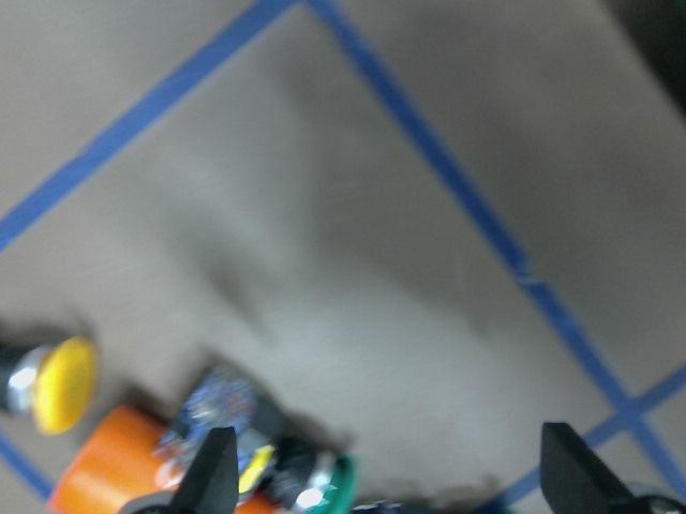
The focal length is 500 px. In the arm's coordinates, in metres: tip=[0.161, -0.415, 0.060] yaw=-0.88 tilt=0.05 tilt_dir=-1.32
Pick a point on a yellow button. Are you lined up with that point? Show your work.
Yellow button: pixel (68, 374)
Spot straight below the gripper: (367, 365)
Gap right in the picture: about -0.123 m
Gap up in the picture: about 0.007 m
Picture right, in the arm's axes = (cos(yaw), sin(yaw)) = (cos(-0.88), sin(-0.88)) = (0.637, -0.771)
Picture up, in the arm's axes = (-sin(yaw), cos(yaw)) = (0.771, 0.637)
Move = gap right * picture right + gap up * picture up = -0.123 * (0.637, -0.771) + 0.007 * (0.771, 0.637) = (-0.073, 0.099) m
Target = tip + move = (0.161, -0.415) + (-0.073, 0.099) = (0.088, -0.316) m
Length of the move = sqrt((-0.073)^2 + 0.099^2) = 0.123 m
Lined up (within 0.02 m)? 0.123 >= 0.02, so no
